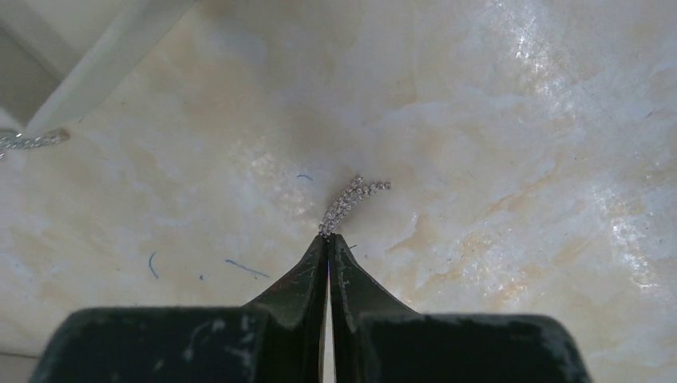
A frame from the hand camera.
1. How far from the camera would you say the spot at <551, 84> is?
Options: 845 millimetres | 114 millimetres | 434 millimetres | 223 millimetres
114 millimetres
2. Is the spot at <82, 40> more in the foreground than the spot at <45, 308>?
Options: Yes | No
Yes
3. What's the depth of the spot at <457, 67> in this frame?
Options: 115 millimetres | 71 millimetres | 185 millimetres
115 millimetres
